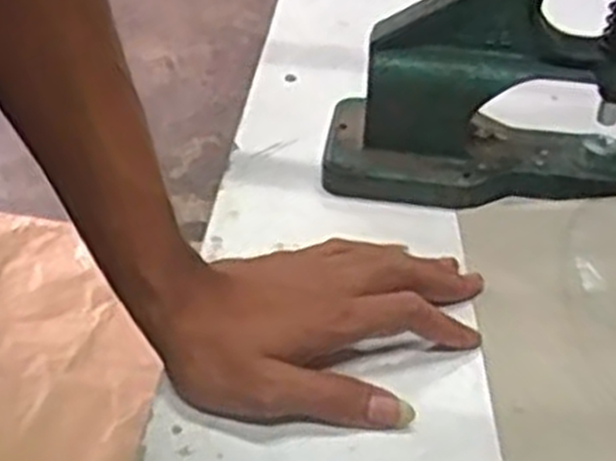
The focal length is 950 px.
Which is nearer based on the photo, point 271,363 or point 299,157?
point 271,363

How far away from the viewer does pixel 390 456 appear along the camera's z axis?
44.4 centimetres

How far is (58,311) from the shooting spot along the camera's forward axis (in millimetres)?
1465

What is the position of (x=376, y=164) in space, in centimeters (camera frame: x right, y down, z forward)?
(4.2, -4.1, 58.5)

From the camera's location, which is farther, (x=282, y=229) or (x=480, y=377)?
(x=282, y=229)

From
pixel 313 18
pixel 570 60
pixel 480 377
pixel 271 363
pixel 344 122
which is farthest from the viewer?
pixel 313 18

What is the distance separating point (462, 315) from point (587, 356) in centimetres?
6.4

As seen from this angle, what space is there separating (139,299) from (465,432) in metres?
0.163

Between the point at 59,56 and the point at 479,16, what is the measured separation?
0.253 m

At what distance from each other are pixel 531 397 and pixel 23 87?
10.93 inches

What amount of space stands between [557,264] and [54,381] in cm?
97.7

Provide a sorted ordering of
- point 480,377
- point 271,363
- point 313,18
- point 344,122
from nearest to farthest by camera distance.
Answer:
point 271,363
point 480,377
point 344,122
point 313,18

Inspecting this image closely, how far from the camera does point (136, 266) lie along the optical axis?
0.445m

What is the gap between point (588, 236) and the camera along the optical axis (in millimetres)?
544

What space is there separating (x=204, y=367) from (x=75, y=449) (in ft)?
2.891

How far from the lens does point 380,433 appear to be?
451 millimetres

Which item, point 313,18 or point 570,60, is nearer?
point 570,60

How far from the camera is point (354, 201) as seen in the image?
583mm

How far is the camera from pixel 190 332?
447mm

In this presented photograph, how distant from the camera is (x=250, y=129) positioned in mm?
654

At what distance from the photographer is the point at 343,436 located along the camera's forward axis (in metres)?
0.449

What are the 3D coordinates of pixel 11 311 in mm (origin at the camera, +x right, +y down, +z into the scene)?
(-448, 120, 1464)

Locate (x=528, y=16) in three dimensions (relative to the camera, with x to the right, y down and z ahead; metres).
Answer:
(0.129, -0.125, 0.544)
